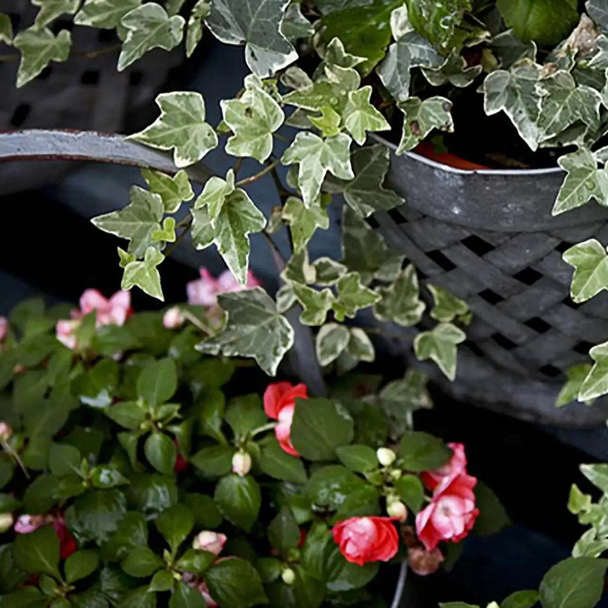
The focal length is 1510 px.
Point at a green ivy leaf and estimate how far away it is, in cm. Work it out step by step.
Pixel: (251, 330)
Opposite edges: (217, 301), (288, 350)
Apparent size = sqrt((288 - 217)^2 + (350 - 301)^2) = 86 px
Actual size: about 5.3 cm
Depth = focal length * actual size / apparent size = 1510 * 5.3 / 86 = 93.1 cm
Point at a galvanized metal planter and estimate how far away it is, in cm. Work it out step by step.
Pixel: (506, 279)
Opposite edges: (378, 138), (588, 425)
Apparent size = sqrt((588 - 378)^2 + (425 - 138)^2) = 356 px
Actual size: about 22.1 cm
Depth = focal length * actual size / apparent size = 1510 * 22.1 / 356 = 93.7 cm
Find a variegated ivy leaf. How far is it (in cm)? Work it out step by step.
Pixel: (227, 222)
Opposite edges: (215, 176), (242, 283)
Apparent size = sqrt((242 - 215)^2 + (283 - 176)^2) = 110 px
Actual size: about 5.8 cm
Depth = focal length * actual size / apparent size = 1510 * 5.8 / 110 = 79.6 cm
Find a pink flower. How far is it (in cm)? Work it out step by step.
Pixel: (448, 512)
Opposite edges: (425, 547), (472, 477)
Apparent size = sqrt((472 - 425)^2 + (547 - 477)^2) = 84 px
Actual size: about 5.1 cm
Depth = focal length * actual size / apparent size = 1510 * 5.1 / 84 = 91.7 cm
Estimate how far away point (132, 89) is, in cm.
111.3
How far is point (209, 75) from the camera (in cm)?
110.5
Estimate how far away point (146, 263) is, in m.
0.787
